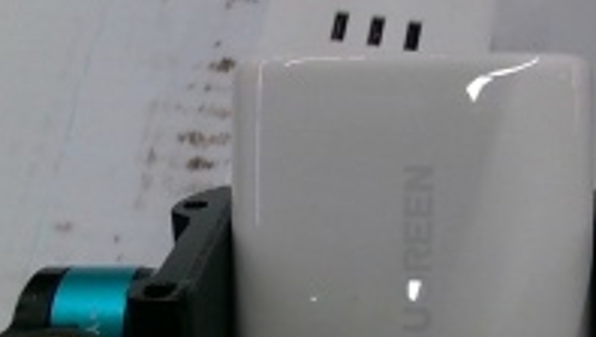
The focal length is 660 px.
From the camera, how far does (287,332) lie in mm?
78

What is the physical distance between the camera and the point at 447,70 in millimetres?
77

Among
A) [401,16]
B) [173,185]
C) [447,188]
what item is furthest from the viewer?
[173,185]

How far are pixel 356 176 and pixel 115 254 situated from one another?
207 mm

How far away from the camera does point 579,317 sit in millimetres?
75

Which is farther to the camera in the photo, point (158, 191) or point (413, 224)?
point (158, 191)

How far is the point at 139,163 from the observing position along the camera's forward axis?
0.909ft

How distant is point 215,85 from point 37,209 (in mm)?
89

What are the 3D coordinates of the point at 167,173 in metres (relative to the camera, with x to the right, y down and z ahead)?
(-0.053, 0.002, 0.274)

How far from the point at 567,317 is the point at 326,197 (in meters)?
0.032

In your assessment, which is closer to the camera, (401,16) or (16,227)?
(401,16)

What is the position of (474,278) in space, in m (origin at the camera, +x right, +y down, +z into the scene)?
(0.021, 0.013, 0.074)

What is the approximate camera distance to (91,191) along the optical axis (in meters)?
0.276

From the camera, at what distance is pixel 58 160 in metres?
0.283

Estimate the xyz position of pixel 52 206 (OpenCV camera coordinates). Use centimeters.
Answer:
(-10.0, 1.6, 27.6)

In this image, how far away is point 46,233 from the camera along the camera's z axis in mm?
272

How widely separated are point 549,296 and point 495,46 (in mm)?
217

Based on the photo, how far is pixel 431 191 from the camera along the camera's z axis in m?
0.074

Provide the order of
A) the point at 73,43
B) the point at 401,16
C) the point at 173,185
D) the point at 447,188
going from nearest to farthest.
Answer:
the point at 447,188
the point at 401,16
the point at 173,185
the point at 73,43

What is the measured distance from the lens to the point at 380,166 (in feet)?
0.248

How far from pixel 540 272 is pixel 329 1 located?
0.199 m

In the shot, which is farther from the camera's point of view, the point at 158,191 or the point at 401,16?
the point at 158,191

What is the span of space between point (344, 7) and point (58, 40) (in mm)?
133
